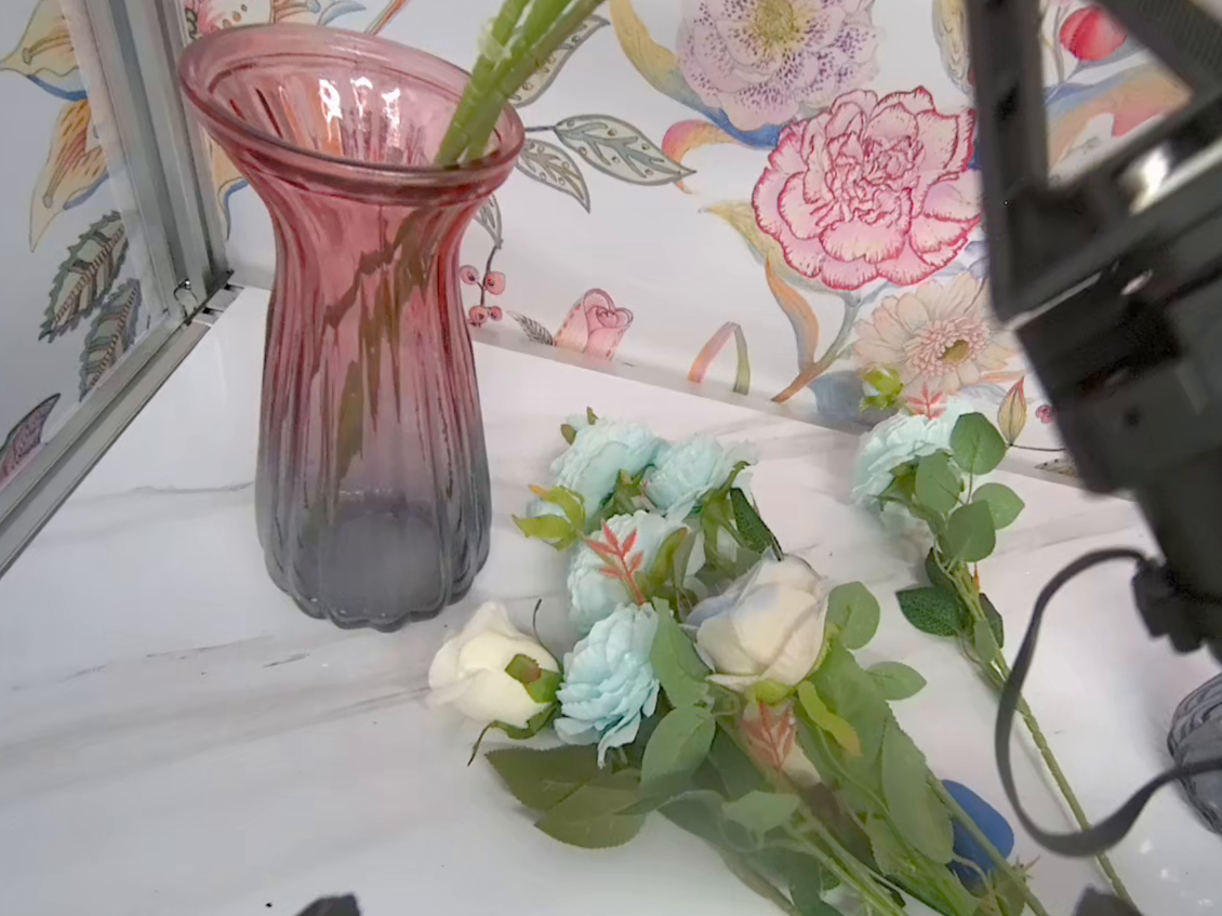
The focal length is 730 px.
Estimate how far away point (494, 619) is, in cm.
32.8
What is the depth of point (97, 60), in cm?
40.5
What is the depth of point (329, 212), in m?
0.224
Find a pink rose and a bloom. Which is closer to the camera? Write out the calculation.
Pink rose: pixel (863, 196), depth: about 49.2 cm
Bloom: pixel (776, 28), depth: about 42.9 cm
Depths: 42.9 < 49.2
Closer to the camera: bloom
